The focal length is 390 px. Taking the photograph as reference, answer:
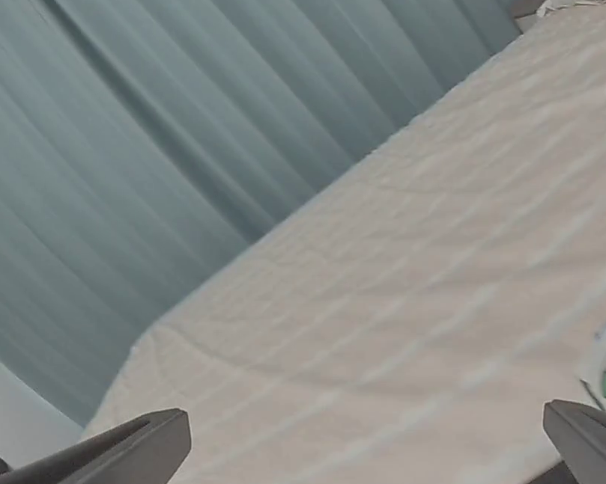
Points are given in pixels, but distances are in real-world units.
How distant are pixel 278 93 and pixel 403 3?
0.525 meters

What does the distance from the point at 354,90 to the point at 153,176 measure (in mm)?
813

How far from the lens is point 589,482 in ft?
0.202

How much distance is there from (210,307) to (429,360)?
2.429 feet

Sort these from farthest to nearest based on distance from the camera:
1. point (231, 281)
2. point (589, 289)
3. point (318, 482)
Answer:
point (231, 281) > point (318, 482) > point (589, 289)

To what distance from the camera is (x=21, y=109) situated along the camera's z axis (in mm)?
1344

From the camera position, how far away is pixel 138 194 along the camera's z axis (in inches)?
57.97

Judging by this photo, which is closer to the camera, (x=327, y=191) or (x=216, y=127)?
(x=327, y=191)

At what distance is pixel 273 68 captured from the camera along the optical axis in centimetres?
124.3

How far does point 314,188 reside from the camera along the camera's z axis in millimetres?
1420

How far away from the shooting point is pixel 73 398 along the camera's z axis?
206.3 centimetres

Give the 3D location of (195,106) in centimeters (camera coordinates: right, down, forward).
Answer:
(-38.7, -46.9, 131.1)

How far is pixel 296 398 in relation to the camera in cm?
43.4

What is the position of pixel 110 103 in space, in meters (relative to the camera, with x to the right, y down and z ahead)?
(-0.713, -0.491, 1.309)

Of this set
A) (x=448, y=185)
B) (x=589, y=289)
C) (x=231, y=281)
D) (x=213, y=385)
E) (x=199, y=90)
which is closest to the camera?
(x=589, y=289)

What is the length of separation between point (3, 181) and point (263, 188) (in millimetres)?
1177

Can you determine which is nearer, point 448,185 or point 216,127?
point 448,185

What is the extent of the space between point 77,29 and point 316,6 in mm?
869

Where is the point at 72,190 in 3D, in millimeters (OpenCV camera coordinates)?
(-952, -200, 1486)

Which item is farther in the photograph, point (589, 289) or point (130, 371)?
point (130, 371)

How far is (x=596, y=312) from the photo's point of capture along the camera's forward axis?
9.17 inches

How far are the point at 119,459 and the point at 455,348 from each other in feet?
1.000

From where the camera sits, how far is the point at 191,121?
4.378ft
